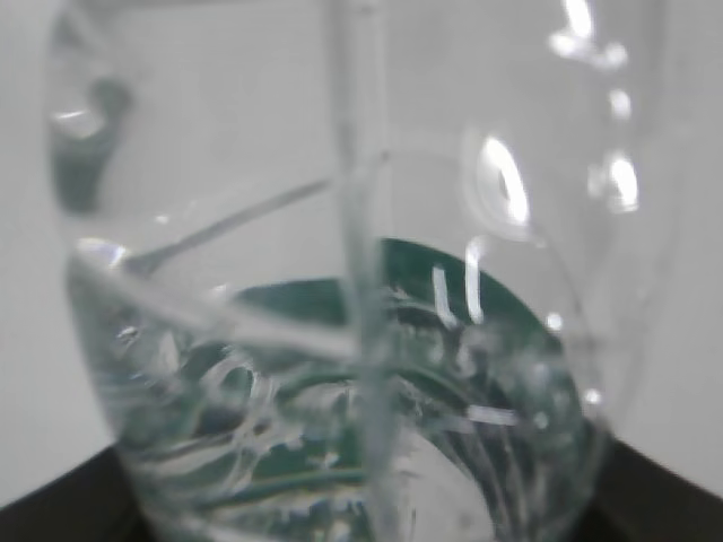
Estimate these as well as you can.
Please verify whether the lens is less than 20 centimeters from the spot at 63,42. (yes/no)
No
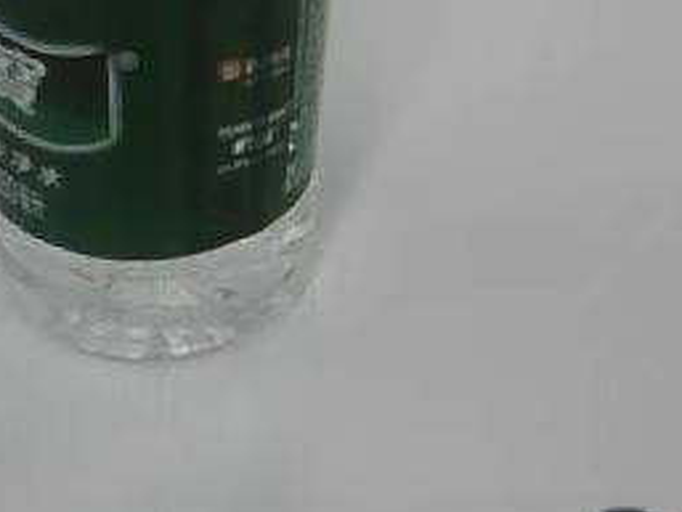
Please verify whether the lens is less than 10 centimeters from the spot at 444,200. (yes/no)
No
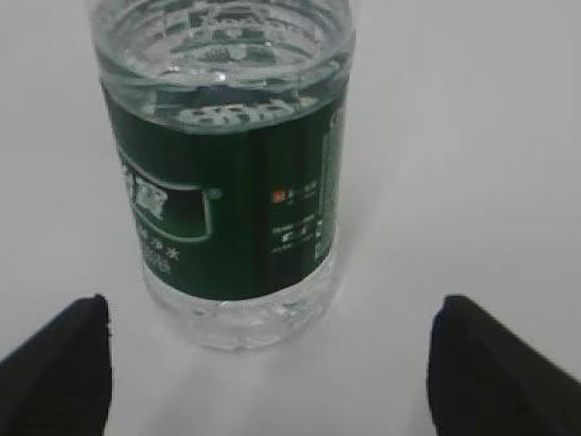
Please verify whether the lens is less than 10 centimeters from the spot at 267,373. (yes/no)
No
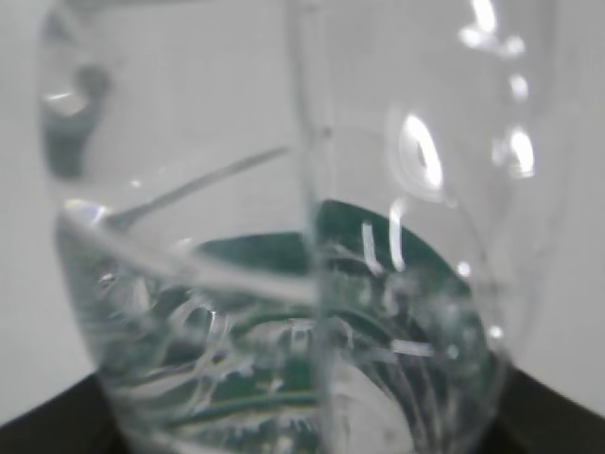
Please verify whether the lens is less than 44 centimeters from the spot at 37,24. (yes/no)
Yes
